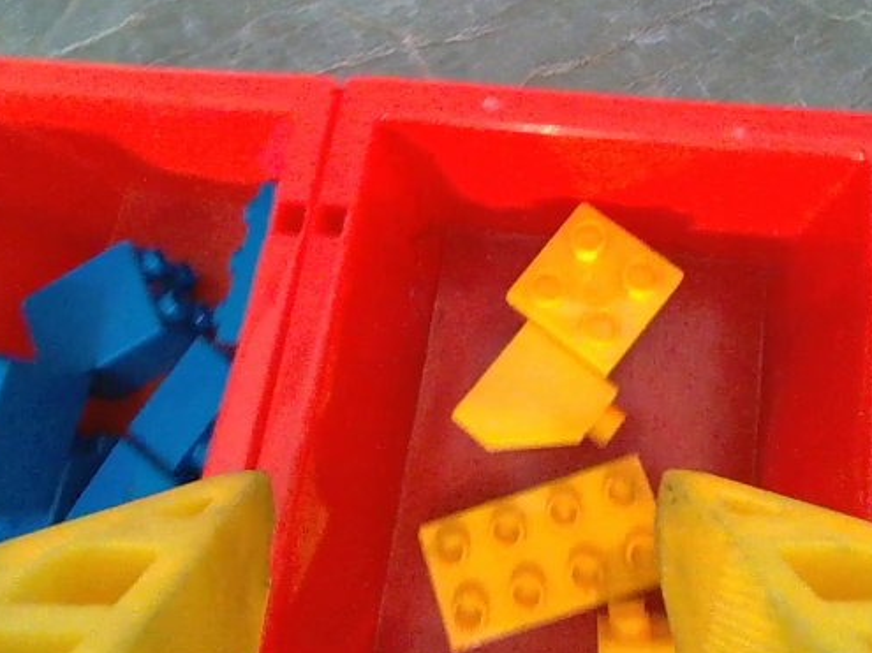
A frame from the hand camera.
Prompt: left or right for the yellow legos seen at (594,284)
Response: right

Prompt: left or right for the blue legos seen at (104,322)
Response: left

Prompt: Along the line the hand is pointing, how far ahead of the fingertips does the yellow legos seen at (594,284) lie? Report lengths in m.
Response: 0.080

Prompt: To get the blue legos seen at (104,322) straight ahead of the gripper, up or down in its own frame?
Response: down

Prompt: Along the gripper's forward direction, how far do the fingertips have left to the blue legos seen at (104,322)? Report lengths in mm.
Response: 101

